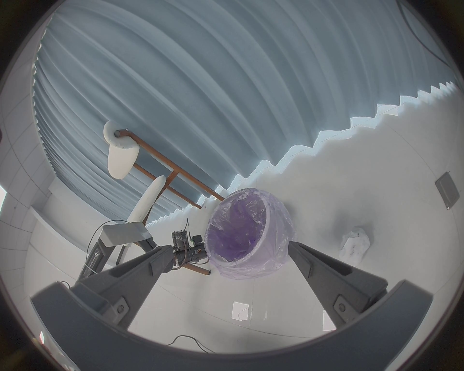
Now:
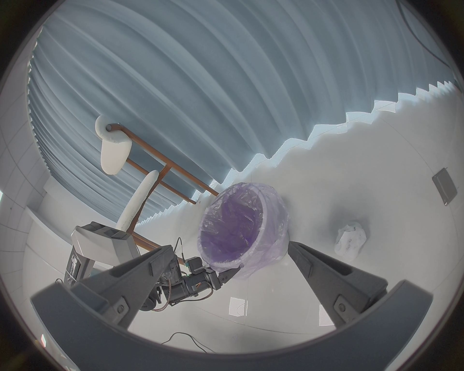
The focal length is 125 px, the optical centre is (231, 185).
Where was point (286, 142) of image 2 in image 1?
[292, 148]
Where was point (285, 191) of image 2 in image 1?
[290, 197]
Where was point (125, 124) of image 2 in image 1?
[132, 129]
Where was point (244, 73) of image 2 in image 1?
[250, 81]
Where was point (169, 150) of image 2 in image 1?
[176, 155]
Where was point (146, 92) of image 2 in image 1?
[153, 98]
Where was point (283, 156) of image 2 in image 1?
[288, 162]
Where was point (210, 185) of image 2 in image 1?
[216, 190]
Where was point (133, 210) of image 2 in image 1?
[141, 214]
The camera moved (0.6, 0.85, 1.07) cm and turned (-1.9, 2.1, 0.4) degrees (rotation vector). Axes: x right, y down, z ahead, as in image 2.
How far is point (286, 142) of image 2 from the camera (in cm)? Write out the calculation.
Match in image 1: (292, 148)
Lens distortion: too large to triangulate
Depth by eye ≈ 67.8 cm
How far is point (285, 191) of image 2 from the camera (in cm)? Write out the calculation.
Match in image 1: (290, 197)
Lens distortion: small
With the camera's turn undone = (290, 197) rotated by (1.9, -2.1, -0.4) degrees = (284, 192)
Parallax in x = 284 - 285 = -1 px, too small to triangulate
Depth by eye ≈ 52.4 cm
